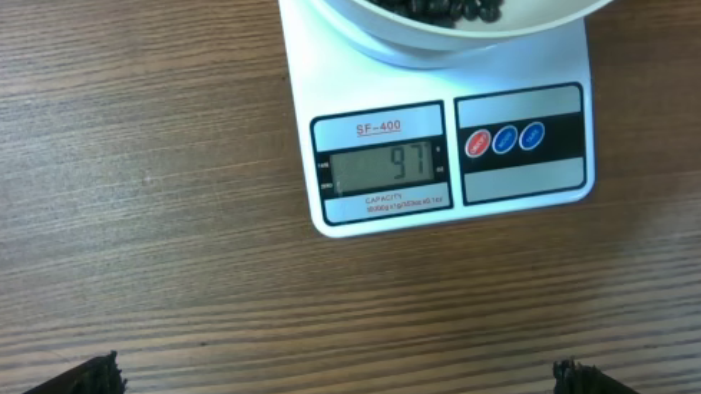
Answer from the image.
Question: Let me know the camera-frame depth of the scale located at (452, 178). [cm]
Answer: About 24.2 cm

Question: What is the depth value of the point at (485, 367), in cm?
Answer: About 26.2 cm

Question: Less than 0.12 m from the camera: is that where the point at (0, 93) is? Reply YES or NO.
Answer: NO

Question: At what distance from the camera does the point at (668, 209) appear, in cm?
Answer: About 26.8 cm

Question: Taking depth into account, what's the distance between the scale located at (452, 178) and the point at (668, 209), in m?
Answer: About 0.135 m

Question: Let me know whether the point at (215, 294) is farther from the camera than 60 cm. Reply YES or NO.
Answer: NO

